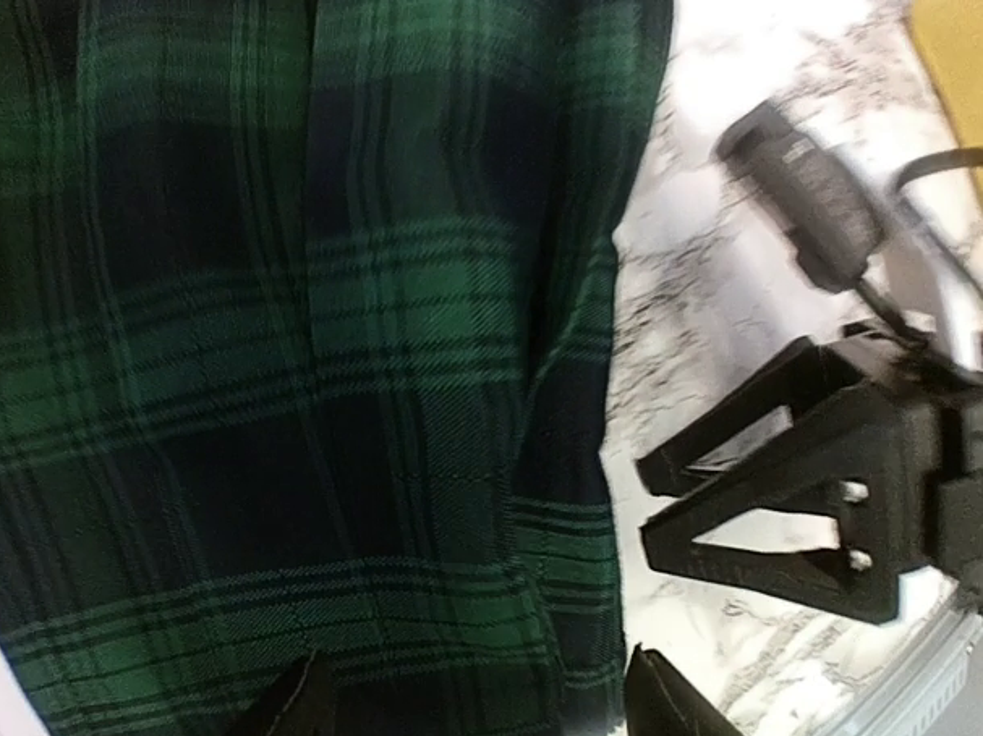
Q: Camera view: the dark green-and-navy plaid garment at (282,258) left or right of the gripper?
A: left
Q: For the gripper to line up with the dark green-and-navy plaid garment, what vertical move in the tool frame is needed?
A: 6.3 cm up
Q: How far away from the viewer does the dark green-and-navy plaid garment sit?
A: 14.3 cm
